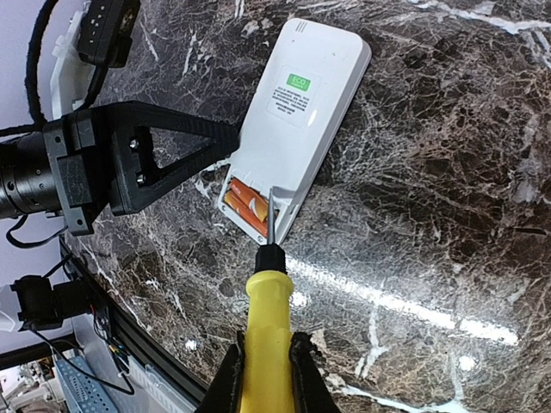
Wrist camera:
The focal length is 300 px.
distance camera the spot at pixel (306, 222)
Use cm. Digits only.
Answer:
17.9
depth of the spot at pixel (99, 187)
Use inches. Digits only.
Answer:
5.6
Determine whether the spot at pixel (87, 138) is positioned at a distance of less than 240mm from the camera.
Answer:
yes
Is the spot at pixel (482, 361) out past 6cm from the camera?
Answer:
yes
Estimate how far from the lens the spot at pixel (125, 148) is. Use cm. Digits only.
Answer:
15.1
